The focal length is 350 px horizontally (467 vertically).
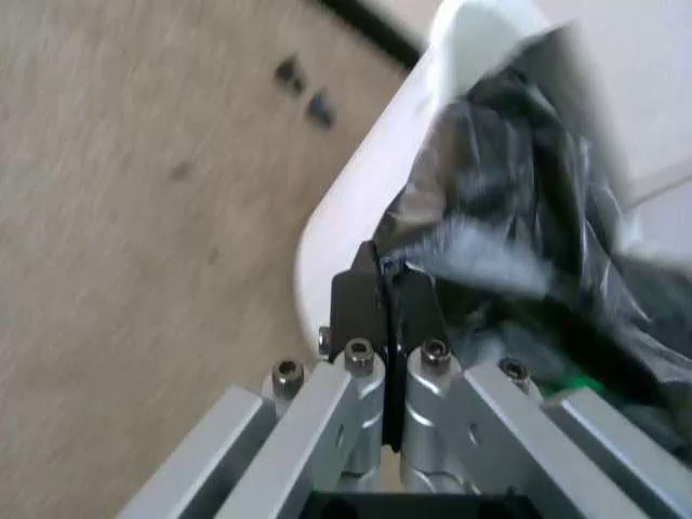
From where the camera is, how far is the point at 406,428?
0.10 meters

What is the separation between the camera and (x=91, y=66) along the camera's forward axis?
0.35m

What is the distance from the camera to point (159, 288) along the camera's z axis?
13.41 inches

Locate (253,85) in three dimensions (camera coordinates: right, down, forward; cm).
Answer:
(-12.1, -17.7, 46.2)

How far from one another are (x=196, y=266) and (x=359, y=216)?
0.18 metres

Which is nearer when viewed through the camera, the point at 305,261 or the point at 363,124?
the point at 305,261

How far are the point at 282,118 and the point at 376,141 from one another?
23.7cm

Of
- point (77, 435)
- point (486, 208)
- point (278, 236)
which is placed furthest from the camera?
point (278, 236)

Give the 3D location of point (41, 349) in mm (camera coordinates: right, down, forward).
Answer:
(-246, 52, 280)

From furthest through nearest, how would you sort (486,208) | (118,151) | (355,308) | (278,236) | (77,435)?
(278,236)
(118,151)
(77,435)
(486,208)
(355,308)

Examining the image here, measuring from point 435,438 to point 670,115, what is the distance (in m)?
0.94

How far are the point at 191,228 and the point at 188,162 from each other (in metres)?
0.06

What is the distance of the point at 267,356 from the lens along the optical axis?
0.38 m

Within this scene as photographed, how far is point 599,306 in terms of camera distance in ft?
0.44

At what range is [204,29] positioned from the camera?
1.445ft

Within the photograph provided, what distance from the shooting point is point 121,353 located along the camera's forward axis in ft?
1.02

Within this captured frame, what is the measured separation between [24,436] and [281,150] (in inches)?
13.01

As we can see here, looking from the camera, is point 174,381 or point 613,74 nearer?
point 174,381

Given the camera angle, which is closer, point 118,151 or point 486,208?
point 486,208

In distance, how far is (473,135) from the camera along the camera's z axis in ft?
0.48

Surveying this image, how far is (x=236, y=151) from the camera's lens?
424 millimetres

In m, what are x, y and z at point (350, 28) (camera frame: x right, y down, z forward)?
(0.011, -0.301, 0.593)
